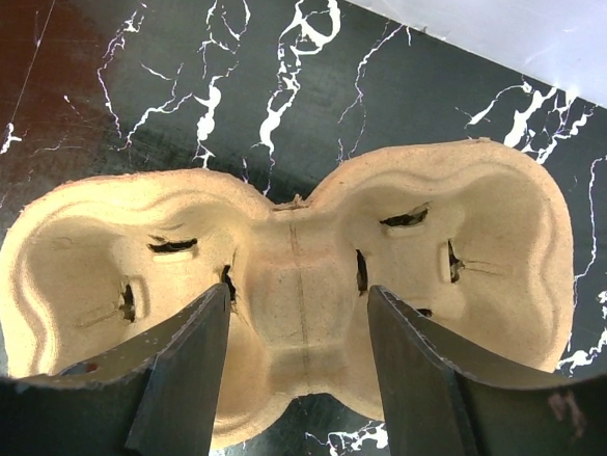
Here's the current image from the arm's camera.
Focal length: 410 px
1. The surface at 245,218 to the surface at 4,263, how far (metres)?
0.085 metres
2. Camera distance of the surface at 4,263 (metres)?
0.139 metres
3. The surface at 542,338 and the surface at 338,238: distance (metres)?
0.088 metres
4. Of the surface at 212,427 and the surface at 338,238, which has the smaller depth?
The surface at 212,427
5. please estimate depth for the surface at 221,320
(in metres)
0.131 metres
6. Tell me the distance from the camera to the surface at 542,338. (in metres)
0.156 metres
